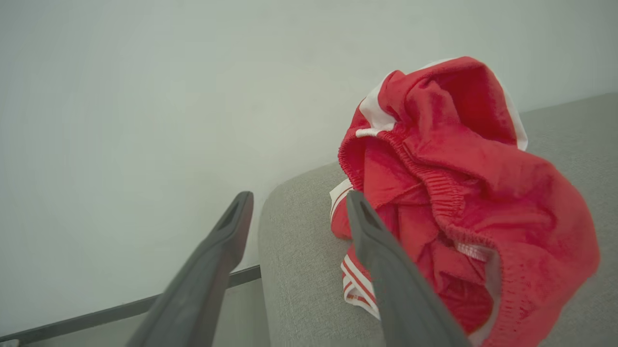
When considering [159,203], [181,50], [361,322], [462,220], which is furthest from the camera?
[159,203]

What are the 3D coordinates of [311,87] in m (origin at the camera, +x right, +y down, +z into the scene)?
(0.001, -0.186, 0.421)

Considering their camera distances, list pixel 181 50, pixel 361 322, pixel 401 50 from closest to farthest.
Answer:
pixel 361 322 < pixel 181 50 < pixel 401 50

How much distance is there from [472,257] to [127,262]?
0.686 meters

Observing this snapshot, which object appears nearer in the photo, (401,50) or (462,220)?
(462,220)

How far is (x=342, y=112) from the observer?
457mm

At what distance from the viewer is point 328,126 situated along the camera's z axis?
18.42 inches

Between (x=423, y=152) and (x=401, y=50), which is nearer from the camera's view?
(x=423, y=152)

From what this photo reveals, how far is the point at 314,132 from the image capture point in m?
0.469

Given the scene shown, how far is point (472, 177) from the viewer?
13.8cm

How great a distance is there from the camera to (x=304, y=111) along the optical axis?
1.450 ft

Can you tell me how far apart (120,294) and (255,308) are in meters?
0.363

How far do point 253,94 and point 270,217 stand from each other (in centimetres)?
21.4

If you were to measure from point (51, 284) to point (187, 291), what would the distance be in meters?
0.782

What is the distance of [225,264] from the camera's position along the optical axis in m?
0.079

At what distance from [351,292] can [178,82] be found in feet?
1.306

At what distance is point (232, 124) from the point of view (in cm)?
42.7

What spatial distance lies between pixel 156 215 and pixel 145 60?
11.87 inches

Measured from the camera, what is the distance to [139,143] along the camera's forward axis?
410 millimetres

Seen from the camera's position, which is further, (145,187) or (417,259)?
(145,187)

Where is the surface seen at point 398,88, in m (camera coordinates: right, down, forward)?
(0.057, -0.067, 0.153)

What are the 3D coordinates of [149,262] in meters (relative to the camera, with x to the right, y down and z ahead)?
(-0.392, 0.174, 0.562)

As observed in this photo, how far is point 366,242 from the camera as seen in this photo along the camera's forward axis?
3.46 inches
